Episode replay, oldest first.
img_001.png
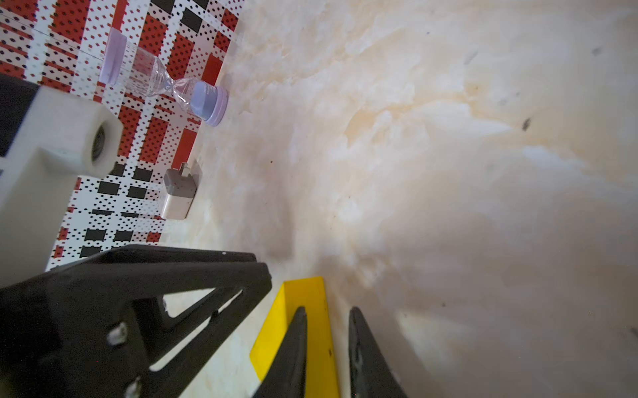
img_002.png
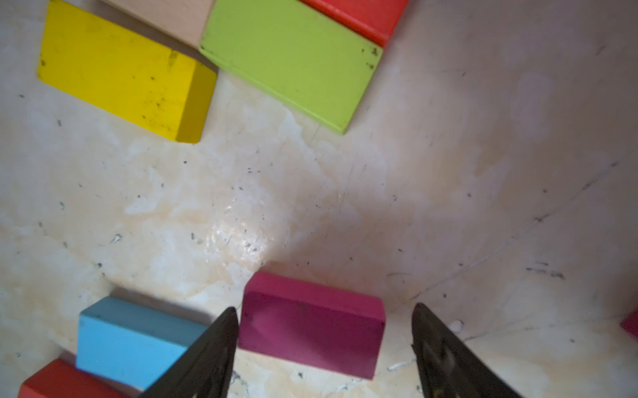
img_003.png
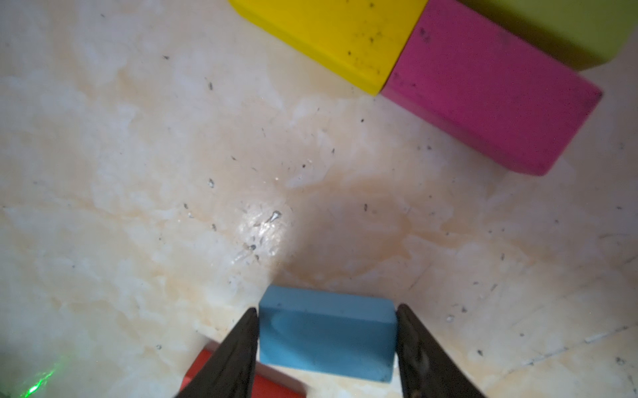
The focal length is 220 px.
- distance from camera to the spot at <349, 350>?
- 9.1cm
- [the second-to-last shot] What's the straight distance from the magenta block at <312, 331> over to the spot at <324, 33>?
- 10.8cm
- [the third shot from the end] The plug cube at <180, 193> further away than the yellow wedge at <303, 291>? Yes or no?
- yes
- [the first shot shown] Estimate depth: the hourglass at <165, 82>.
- 21.8cm
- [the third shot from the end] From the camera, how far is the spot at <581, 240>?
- 6.5cm
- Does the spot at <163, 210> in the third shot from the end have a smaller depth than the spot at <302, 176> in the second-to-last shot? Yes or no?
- no
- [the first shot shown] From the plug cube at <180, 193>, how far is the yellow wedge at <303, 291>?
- 21.3cm
